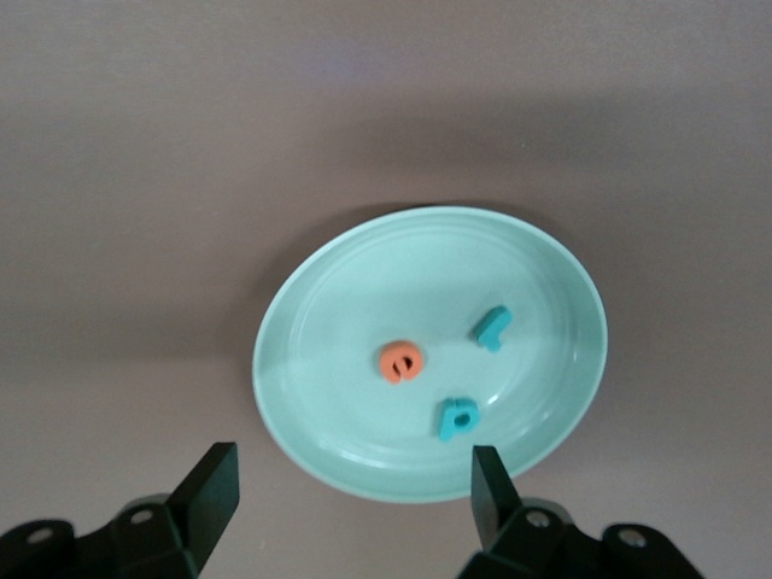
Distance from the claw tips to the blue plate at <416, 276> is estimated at 0.119 meters.
